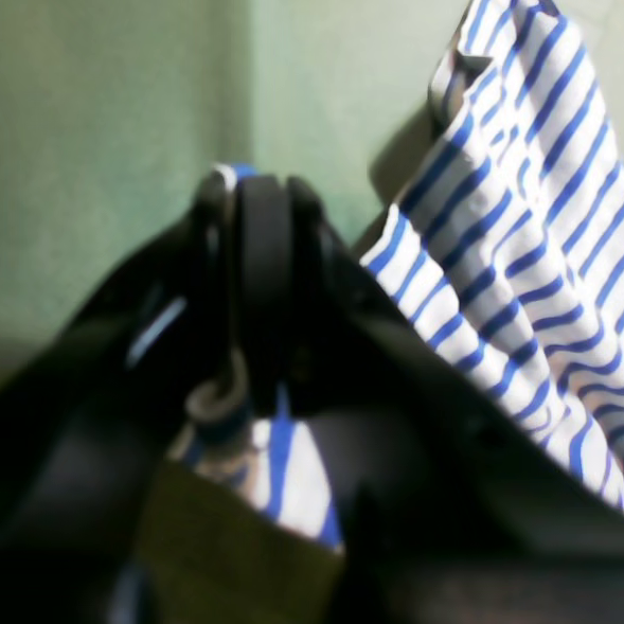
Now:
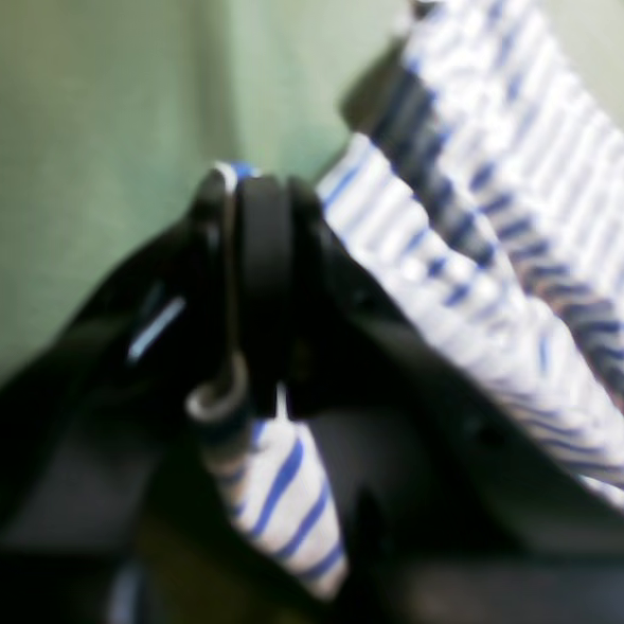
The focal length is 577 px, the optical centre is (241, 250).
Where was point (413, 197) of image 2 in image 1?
[445, 280]
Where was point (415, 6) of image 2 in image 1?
[457, 60]
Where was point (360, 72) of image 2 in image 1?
[395, 131]
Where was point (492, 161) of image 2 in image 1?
[534, 248]
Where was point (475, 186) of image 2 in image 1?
[513, 273]
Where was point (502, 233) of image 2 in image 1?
[539, 325]
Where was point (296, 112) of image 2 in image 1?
[322, 178]
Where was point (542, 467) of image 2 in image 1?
on the gripper
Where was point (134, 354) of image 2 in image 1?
on the gripper
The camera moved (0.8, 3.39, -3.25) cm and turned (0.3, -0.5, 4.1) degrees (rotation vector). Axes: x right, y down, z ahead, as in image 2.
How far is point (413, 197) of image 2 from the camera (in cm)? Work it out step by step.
Same point in image 1: (445, 280)
Lens distortion: small
Corrected for the turn = (445, 280) rotated by (-0.3, 0.5, -4.1) degrees = (452, 268)
Parallax in y = 268 - 197 = 71 px
Pixels from centre = 268 - 250 = 18 px
Depth = (focal length * move down - pixels from centre * move ahead) / parallax = (577 * 3.39 - 18 * (-3.25)) / 71 = (1956.03 - (-58.5)) / 71 = 2014.53 / 71 = 28.4 cm
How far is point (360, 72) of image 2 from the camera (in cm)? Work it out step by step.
Same point in image 1: (395, 131)
Lens distortion: small
Corrected for the turn = (395, 131) rotated by (-0.3, 0.5, -4.1) degrees = (391, 123)
Parallax in y = 123 - 72 = 51 px
Pixels from centre = 123 - 250 = -127 px
Depth = (focal length * move down - pixels from centre * move ahead) / parallax = (577 * 3.39 - (-127) * (-3.25)) / 51 = (1956.03 - 412.75) / 51 = 1543.28 / 51 = 30.3 cm
